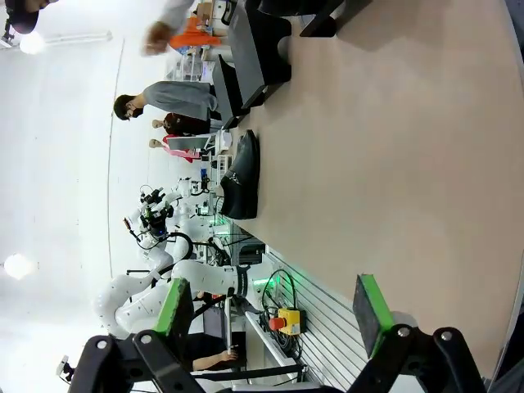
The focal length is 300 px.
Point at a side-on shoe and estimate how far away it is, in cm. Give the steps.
Location: (239, 175)
Endpoints: (237, 219), (243, 135)
Span in the image = sqrt((243 - 237)**2 + (219 - 135)**2) = 84 px
Actual span ~ 26.1 cm
Depth = focal length * actual span / span in the image = 300 * 26.1 / 84 = 93.2 cm
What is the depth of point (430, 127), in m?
0.250
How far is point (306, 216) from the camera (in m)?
0.542
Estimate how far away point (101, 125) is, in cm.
459.0
